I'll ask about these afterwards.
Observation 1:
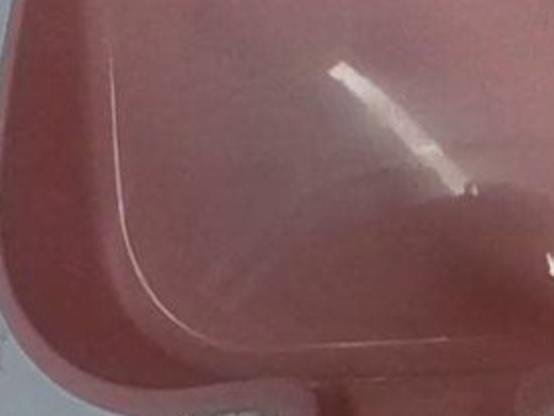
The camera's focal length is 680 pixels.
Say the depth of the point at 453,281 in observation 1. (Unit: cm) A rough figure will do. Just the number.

11

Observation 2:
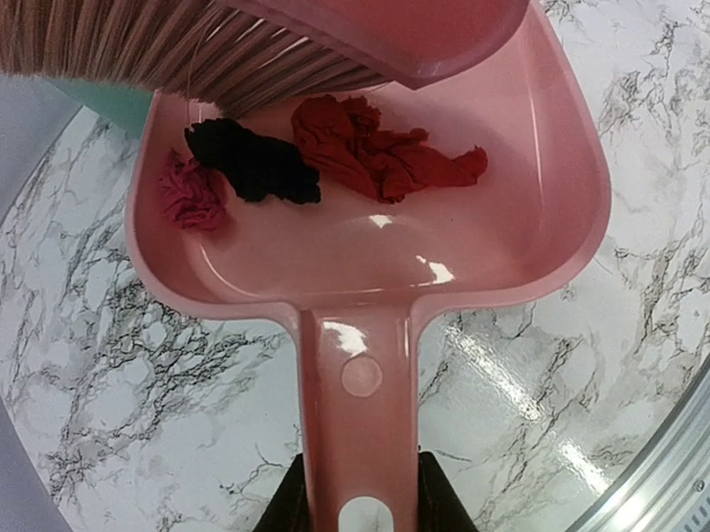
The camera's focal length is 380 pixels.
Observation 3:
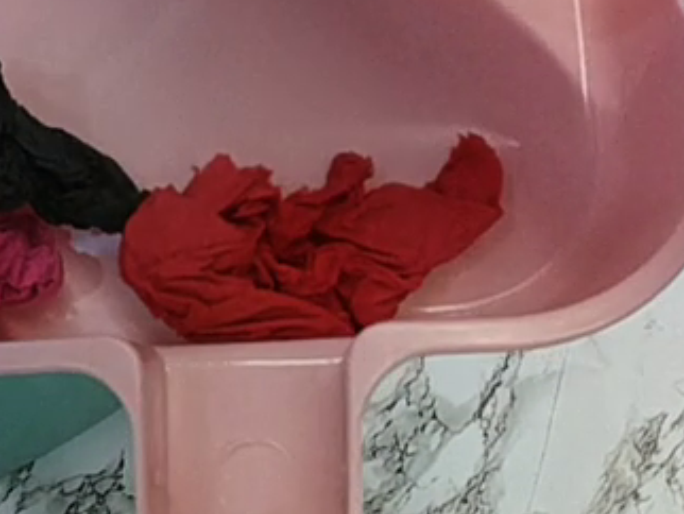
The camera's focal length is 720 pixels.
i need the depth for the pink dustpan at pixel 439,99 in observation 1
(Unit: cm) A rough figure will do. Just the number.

11

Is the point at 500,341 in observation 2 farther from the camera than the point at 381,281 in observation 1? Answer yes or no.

yes

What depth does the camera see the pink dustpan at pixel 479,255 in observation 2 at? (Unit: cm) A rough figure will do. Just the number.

11

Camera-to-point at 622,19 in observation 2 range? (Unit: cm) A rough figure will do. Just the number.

29

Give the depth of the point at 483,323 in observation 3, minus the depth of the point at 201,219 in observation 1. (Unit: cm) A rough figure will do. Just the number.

-4

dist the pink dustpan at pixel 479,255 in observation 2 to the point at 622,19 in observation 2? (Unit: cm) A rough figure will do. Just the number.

42

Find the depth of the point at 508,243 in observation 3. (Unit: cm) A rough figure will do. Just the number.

12

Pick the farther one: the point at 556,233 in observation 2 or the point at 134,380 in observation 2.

point at 134,380 in observation 2

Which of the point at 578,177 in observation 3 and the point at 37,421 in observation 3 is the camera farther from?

point at 37,421 in observation 3

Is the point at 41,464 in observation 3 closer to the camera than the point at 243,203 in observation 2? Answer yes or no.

no

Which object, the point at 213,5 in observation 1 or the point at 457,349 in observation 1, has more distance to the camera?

point at 213,5 in observation 1

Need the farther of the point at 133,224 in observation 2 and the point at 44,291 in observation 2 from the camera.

point at 44,291 in observation 2

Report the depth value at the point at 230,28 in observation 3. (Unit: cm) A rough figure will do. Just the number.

12

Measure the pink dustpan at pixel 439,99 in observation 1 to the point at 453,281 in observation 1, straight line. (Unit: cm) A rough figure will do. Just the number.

3

